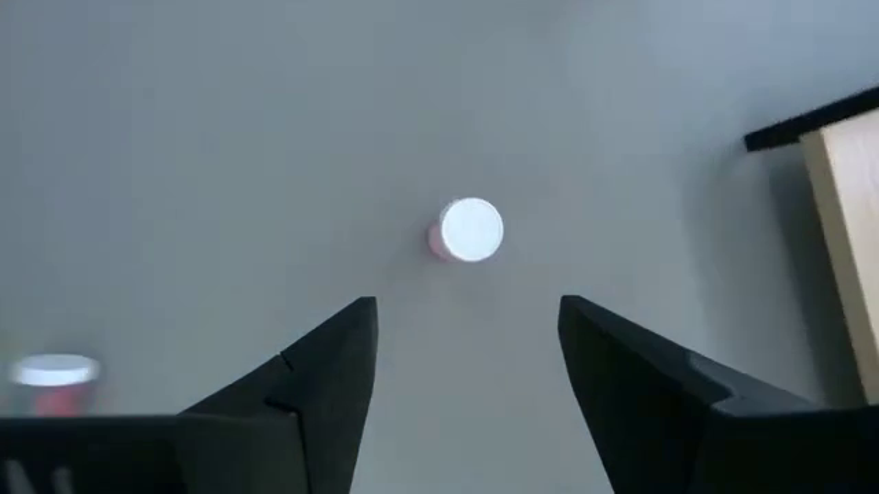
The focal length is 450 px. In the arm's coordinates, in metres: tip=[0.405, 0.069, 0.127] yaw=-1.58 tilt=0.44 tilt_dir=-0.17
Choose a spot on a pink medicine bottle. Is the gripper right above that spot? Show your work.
Pink medicine bottle: pixel (469, 229)
Going straight down, the gripper lands at: (437, 296)
Error right in the image ~ 0.008 m
Error up in the image ~ 0.030 m
Image right, in the arm's axes = (cos(yaw), sin(yaw)) = (cos(-1.58), sin(-1.58)) = (-0.009, -1.000)
Image up, in the arm's axes = (-sin(yaw), cos(yaw)) = (1.000, -0.009)
Move = error right * image right + error up * image up = 0.008 * (-0.009, -1.000) + 0.030 * (1.000, -0.009) = (0.030, -0.008) m
Goal = tip + move = (0.405, 0.069) + (0.030, -0.008) = (0.435, 0.061) m
Distance to move = sqrt(0.030**2 + (-0.008)**2) = 0.031 m
Lined up (within 0.02 m)? 0.031 >= 0.02, so no
